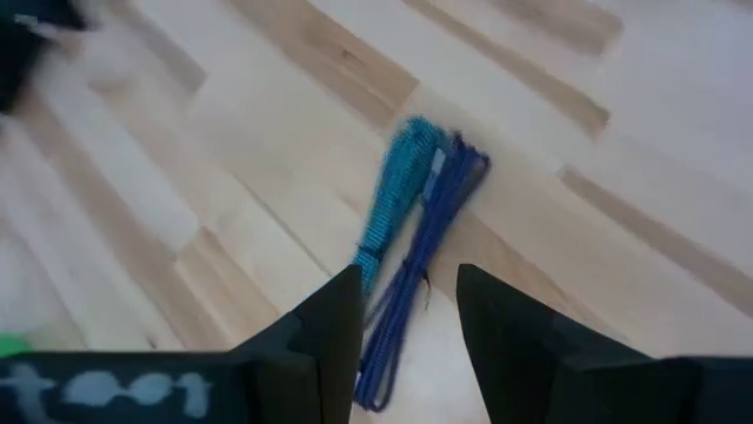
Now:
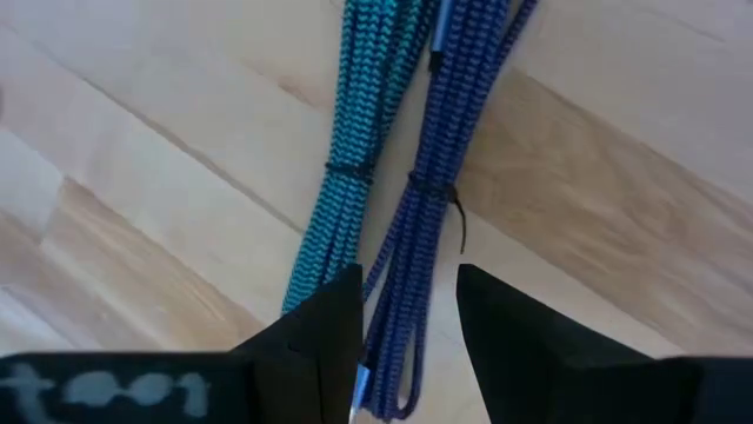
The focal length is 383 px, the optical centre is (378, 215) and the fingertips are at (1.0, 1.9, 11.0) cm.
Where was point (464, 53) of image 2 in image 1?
[441, 198]
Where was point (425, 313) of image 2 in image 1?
[400, 345]
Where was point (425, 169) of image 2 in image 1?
[410, 258]
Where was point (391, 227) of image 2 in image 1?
[388, 288]
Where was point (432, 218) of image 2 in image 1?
[409, 285]
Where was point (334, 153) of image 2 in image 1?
[363, 242]
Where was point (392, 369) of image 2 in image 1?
[374, 377]
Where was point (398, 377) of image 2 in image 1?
[377, 385]
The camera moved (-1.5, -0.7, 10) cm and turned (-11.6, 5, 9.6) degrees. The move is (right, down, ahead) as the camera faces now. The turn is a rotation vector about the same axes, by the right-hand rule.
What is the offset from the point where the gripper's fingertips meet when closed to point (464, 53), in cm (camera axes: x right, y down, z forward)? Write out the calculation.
In image 1: (441, 198)
Lens distortion: small
Without the rotation = (441, 198) rotated by (11.6, -5, -9.6) degrees = (398, 112)
Parallax in x = 398 - 464 = -66 px
Pixels from centre = 398 - 378 = 20 px
Depth = (focal length * move right - pixels from centre * move ahead) / parallax = (383 * (-1.5) - 20 * 10) / (-66) = (-574.5 - 200) / (-66) = -774.5 / (-66) = 11.7 cm
Right of the camera = (x - centre x) * depth / focal length = (464 - 378) * 11.7 / 383 = 2.6 cm
Down from the camera = (y - centre y) * depth / focal length = (53 - 215) * 11.7 / 383 = -4.9 cm
From the fingertips = (right, down, depth) - fingertips = (2.6, -4.9, 11.7) - (1.0, 1.9, 11.0) = (1.6, -6.8, 0.7) cm
Would the fingertips close on that exact spot? no
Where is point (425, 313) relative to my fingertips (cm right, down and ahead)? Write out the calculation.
In image 1: (400, 345)
Lens distortion: small
Without the rotation = (400, 345) rotated by (11.6, -5, -9.6) degrees = (380, 261)
Parallax in y = 261 - 313 = -52 px
Pixels from centre = 261 - 215 = 46 px
Depth = (focal length * move down - pixels from centre * move ahead) / parallax = (383 * (-0.7) - 46 * 10) / (-52) = (-268.1 - 460) / (-52) = -728.1 / (-52) = 14.0 cm
Right of the camera = (x - centre x) * depth / focal length = (425 - 378) * 14.0 / 383 = 1.7 cm
Down from the camera = (y - centre y) * depth / focal length = (313 - 215) * 14.0 / 383 = 3.6 cm
From the fingertips = (right, down, depth) - fingertips = (1.7, 3.6, 14.0) - (1.0, 1.9, 11.0) = (0.7, 1.7, 3.0) cm
Would the fingertips close on that exact spot? no
